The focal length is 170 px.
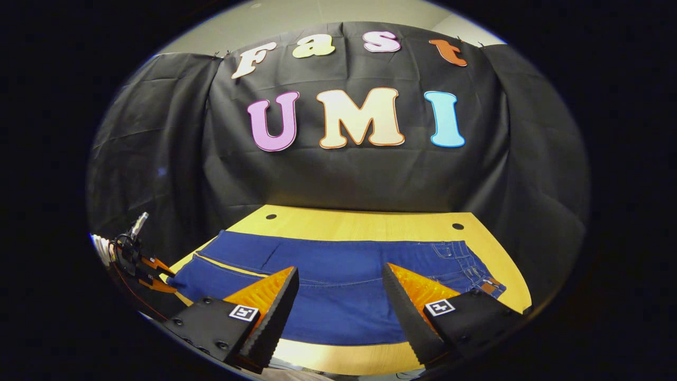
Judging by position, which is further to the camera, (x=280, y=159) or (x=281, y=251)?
(x=280, y=159)

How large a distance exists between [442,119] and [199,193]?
1.394m

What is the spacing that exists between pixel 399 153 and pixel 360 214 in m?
0.328

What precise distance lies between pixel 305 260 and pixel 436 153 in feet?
2.088

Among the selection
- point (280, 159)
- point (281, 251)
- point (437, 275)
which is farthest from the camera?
point (280, 159)

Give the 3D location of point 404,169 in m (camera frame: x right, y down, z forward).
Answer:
(0.257, -0.114, 0.630)

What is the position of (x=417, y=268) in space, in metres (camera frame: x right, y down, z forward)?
(0.204, 0.218, 0.374)

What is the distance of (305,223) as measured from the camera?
674 millimetres

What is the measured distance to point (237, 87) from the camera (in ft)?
2.091

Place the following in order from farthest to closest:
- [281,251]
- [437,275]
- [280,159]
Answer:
[280,159] > [281,251] > [437,275]

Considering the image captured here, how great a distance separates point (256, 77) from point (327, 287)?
1.063 m

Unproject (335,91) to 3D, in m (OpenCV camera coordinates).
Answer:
(-0.017, -0.481, 0.580)

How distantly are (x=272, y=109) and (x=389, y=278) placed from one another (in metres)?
0.824

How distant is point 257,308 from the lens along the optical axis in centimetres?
6.9

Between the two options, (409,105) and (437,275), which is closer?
(437,275)

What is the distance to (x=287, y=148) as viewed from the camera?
69.9 cm

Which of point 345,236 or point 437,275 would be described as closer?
point 437,275

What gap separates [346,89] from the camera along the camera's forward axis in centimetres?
56.9

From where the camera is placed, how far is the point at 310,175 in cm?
72.1

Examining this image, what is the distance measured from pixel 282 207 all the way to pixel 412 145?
685mm

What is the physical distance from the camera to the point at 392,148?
613 mm

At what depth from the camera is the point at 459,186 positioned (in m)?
0.595

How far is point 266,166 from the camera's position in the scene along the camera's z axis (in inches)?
29.44
